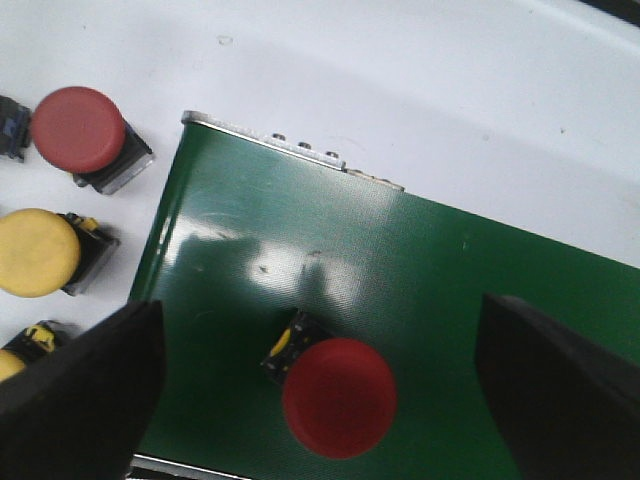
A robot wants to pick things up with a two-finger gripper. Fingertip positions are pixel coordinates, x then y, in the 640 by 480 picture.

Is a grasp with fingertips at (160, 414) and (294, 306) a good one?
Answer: No

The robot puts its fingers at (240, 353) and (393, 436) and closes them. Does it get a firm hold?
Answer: Yes

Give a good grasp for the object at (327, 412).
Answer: [[261, 430], [388, 328]]

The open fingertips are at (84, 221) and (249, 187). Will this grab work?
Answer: No

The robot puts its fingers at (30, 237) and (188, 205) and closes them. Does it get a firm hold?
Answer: No

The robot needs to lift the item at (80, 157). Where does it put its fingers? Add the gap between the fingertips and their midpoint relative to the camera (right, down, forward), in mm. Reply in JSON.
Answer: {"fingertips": [[51, 189], [138, 99]], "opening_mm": 61, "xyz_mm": [-111, -37, 244]}

